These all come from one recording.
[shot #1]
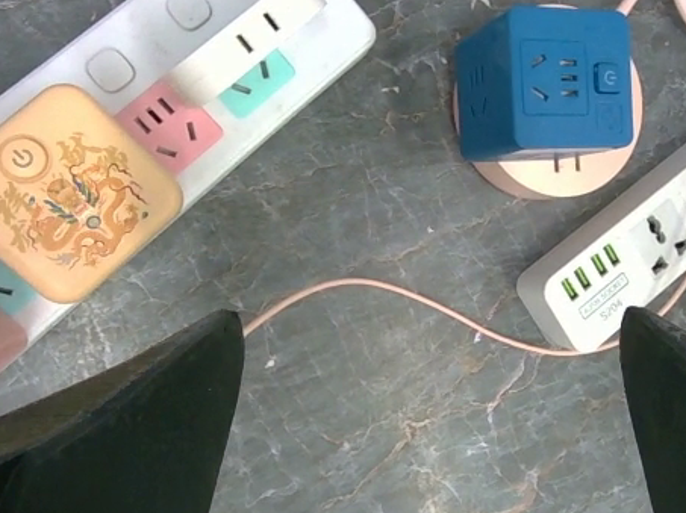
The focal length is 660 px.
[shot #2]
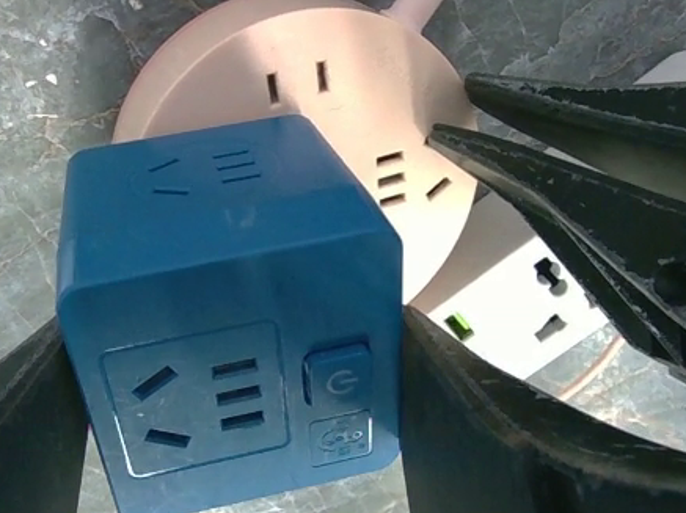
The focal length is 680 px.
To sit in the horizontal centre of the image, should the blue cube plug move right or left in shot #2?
Right.

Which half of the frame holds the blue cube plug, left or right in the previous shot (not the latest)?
Right.

